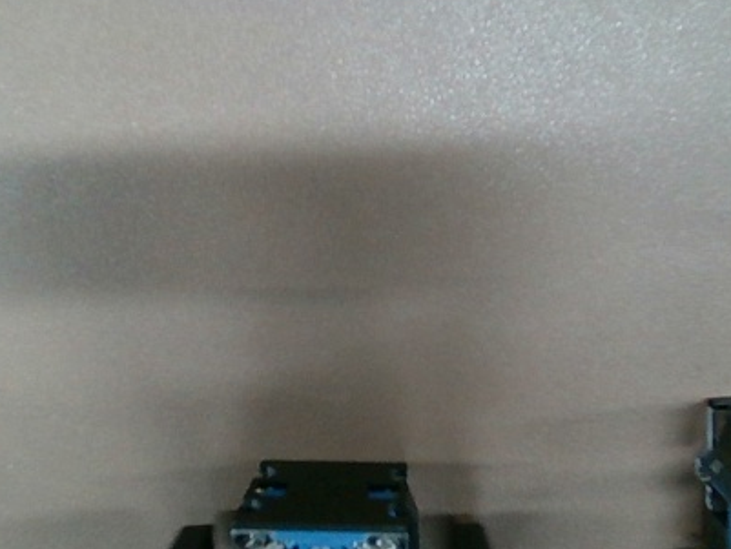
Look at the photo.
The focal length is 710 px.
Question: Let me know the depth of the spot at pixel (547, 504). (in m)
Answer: It's roughly 0.145 meters from the lens.

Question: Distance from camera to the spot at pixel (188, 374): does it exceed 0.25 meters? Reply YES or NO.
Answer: NO.

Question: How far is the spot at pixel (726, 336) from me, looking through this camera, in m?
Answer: The spot at pixel (726, 336) sits about 0.136 meters away.

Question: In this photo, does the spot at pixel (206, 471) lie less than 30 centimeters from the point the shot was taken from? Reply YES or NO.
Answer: YES.

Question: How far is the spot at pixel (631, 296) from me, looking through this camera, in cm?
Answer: It's about 13.6 centimeters away.

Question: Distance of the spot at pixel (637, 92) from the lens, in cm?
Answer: 12.9 centimeters or so.

